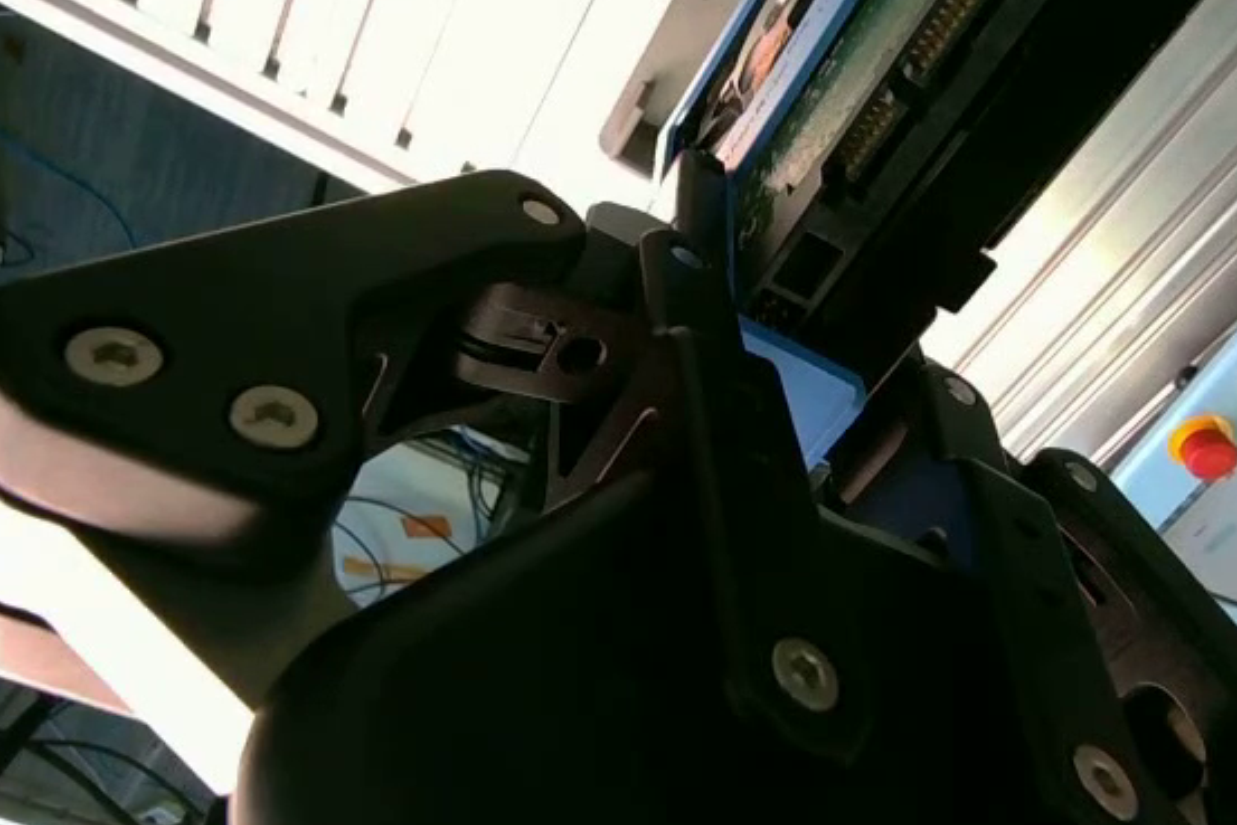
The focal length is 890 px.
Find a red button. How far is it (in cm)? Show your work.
Position in the image: (1206, 454)
Edge pixels: (1190, 435), (1229, 475)
Size in pixels = sqrt((1229 - 1190)^2 + (475 - 435)^2) = 56 px
Physical size ≈ 3.2 cm
Distance = focal length * physical size / size in pixels = 890 * 3.2 / 56 = 50.9 cm
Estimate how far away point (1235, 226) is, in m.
0.49
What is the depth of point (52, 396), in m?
0.07
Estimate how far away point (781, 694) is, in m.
0.07
